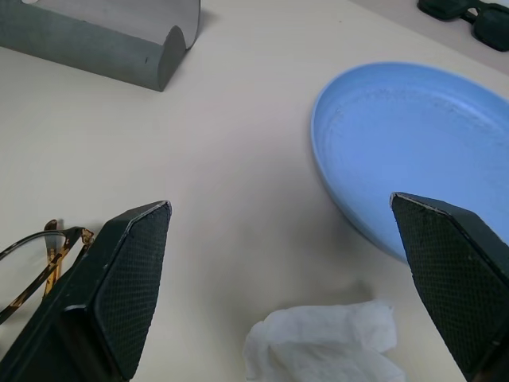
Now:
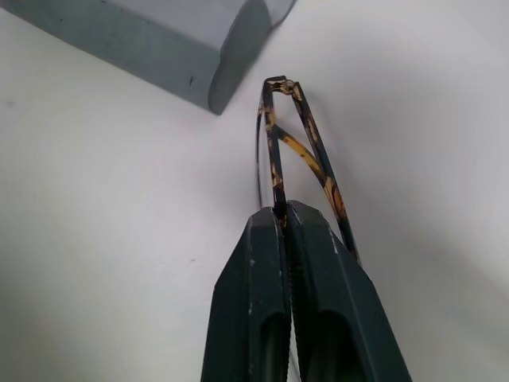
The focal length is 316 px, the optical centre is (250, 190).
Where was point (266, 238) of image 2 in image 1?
on the gripper
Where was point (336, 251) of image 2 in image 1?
on the gripper
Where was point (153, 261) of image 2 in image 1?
out of view
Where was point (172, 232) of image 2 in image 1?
out of view
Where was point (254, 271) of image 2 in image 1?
on the gripper
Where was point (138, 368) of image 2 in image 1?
out of view
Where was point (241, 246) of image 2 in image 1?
on the gripper
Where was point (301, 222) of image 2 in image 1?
on the gripper
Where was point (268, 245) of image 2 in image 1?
on the gripper
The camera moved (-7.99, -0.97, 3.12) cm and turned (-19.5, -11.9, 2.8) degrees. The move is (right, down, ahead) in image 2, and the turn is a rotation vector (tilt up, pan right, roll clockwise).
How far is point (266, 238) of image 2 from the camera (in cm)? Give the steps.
Match in image 1: it moves with the camera, so can't triangulate
Depth by eye ≈ 7.2 cm
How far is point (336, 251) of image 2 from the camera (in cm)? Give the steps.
Match in image 1: it moves with the camera, so can't triangulate
Depth by eye ≈ 6.8 cm
